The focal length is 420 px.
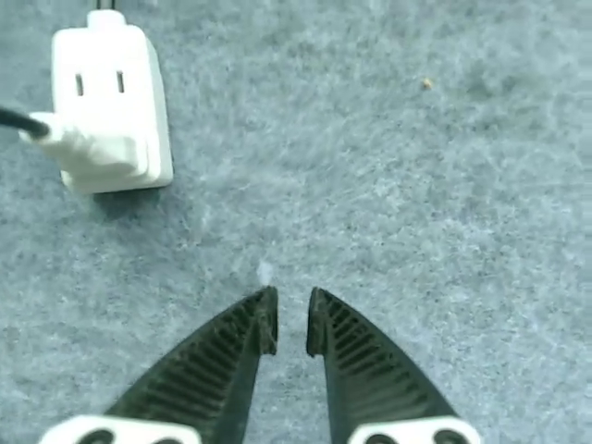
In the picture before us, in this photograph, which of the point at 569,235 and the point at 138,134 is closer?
the point at 138,134

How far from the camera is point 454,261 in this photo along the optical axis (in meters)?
0.15

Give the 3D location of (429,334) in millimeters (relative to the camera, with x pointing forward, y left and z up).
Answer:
(152, -44, -41)

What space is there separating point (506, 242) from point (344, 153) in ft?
0.22

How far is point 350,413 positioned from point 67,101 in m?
0.12

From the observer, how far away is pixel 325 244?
149 mm

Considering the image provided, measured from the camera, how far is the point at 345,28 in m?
0.14

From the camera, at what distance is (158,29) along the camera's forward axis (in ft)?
0.47

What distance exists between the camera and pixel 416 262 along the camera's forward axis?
0.15 m

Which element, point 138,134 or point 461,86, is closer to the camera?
point 138,134

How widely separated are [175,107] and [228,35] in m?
0.03

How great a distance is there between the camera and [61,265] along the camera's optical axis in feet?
0.48

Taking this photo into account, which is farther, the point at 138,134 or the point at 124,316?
the point at 124,316

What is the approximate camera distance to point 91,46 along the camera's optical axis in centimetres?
12.5

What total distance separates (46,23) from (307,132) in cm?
9.6

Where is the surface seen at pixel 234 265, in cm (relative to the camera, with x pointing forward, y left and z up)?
(14.8, 2.6, -1.5)

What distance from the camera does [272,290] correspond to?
0.405ft

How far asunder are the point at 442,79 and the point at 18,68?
146mm

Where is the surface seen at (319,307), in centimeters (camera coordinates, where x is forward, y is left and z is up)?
(11.7, -0.3, -2.4)

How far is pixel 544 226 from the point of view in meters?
0.15

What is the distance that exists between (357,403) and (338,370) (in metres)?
0.01
